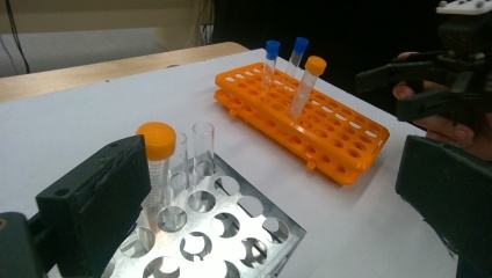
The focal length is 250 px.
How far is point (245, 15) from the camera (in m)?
1.405
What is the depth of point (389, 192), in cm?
32.9
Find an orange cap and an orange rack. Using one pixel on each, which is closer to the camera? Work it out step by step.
Orange cap: at (158, 132), depth ≈ 13.5 cm
Orange rack: at (337, 139), depth ≈ 31.2 cm
Compare the depths: 13.5 < 31.2
Closer: orange cap
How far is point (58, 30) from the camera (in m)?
1.289
